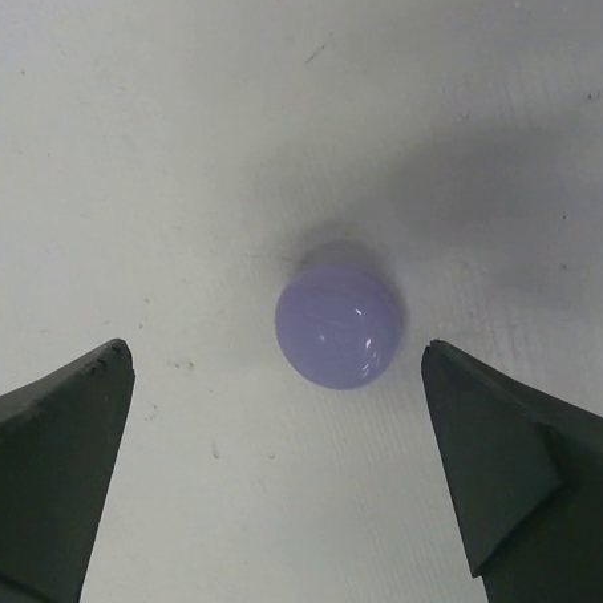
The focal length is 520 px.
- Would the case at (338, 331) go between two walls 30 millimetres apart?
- no
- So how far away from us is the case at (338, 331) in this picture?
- The depth is 19 centimetres.
